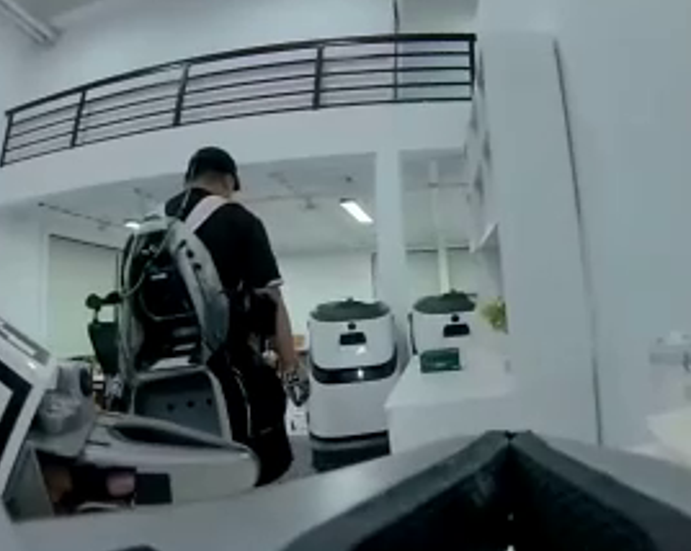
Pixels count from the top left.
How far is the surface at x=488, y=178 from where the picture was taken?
approx. 1.32 m
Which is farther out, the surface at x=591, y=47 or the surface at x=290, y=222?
the surface at x=290, y=222
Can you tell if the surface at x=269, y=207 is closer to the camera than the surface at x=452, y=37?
no
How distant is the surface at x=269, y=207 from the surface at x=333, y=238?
approx. 0.93 m
